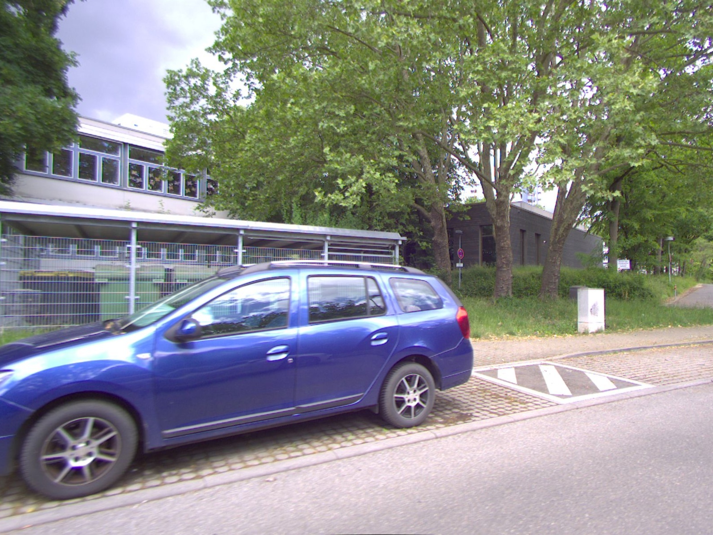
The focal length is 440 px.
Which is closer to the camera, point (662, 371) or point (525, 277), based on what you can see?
point (662, 371)

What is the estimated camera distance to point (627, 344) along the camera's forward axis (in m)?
8.62

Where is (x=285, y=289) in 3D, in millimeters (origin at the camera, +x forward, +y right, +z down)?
(3766, -592, 178)

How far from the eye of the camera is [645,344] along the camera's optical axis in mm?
8650

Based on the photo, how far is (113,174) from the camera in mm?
25991

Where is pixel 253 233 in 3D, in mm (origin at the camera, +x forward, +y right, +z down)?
(10470, -2387, -763)

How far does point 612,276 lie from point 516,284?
5092 mm

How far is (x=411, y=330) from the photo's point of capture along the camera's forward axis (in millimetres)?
4234

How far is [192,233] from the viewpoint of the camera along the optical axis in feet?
38.8

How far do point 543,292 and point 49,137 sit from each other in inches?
682

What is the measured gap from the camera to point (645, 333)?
1010cm

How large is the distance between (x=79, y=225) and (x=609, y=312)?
14825mm

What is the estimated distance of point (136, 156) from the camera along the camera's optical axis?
26127 millimetres

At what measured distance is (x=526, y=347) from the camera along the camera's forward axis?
817 cm

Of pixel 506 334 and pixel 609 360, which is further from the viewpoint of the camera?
pixel 506 334

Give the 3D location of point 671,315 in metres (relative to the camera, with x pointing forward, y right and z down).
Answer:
(13.04, 9.79, 1.44)

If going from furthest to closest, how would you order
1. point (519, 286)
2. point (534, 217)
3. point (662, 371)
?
1. point (534, 217)
2. point (519, 286)
3. point (662, 371)

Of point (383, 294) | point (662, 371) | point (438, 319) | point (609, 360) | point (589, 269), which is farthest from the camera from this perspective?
point (589, 269)

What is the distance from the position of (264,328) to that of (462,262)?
102ft

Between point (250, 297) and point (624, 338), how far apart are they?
8.42 metres

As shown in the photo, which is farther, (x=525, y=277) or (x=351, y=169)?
(x=525, y=277)

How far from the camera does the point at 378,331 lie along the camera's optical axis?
4.02 m

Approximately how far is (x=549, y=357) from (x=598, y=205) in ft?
100
